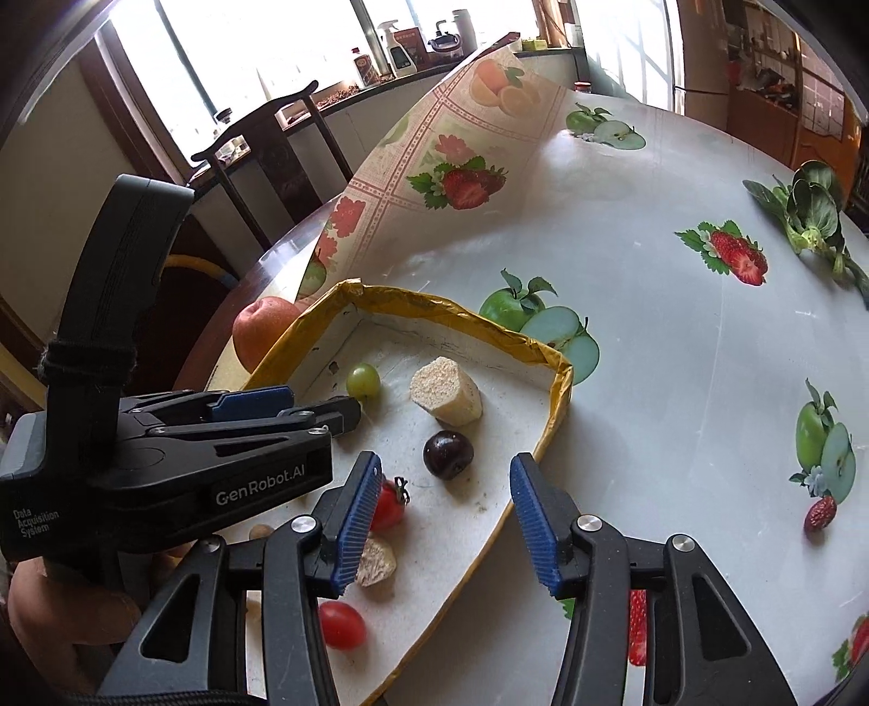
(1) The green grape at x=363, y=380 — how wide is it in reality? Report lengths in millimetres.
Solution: 24mm
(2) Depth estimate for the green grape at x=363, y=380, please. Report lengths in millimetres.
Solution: 225mm
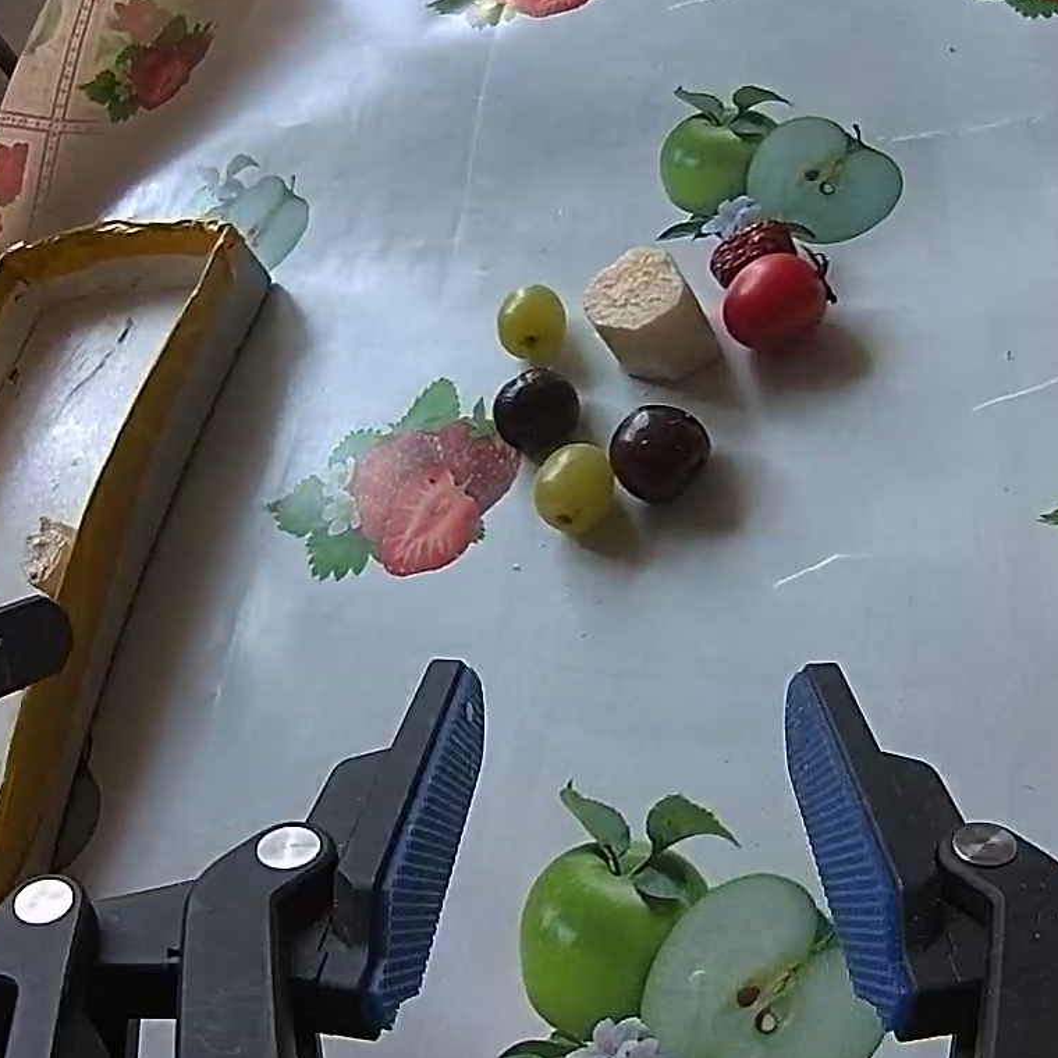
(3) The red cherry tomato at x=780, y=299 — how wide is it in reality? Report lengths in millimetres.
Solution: 34mm
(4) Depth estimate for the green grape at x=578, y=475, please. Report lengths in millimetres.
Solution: 244mm
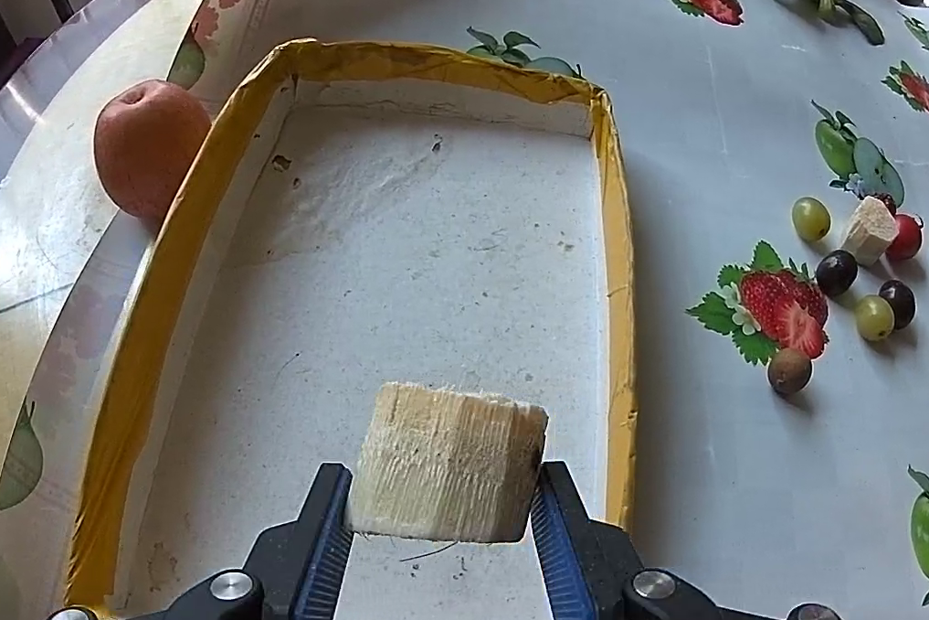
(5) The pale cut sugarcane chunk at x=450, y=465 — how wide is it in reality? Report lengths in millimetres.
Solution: 34mm
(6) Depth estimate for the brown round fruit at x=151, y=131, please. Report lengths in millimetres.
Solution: 240mm
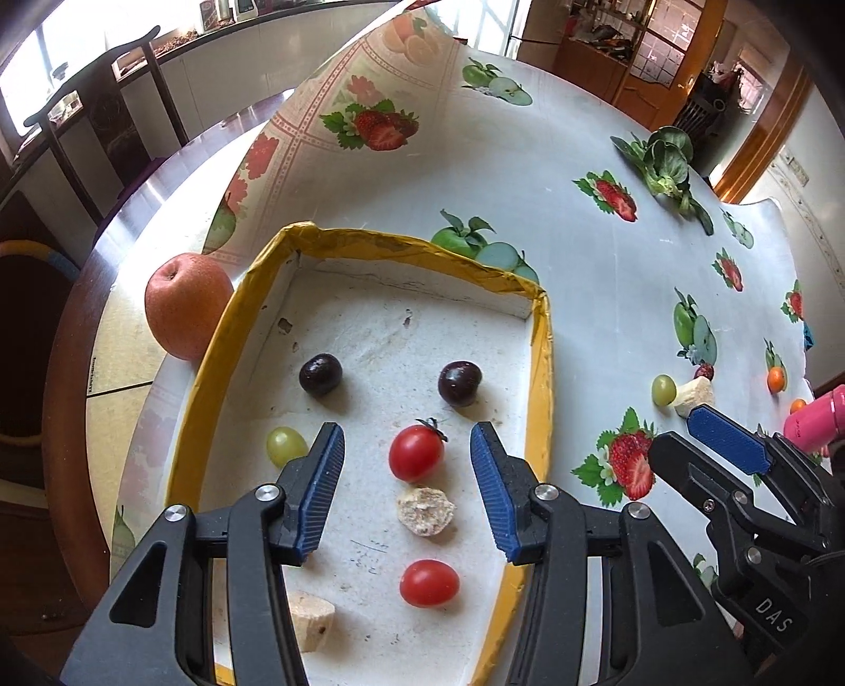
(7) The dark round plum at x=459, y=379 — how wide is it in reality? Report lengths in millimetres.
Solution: 24mm
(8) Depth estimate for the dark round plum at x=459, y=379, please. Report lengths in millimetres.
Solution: 191mm
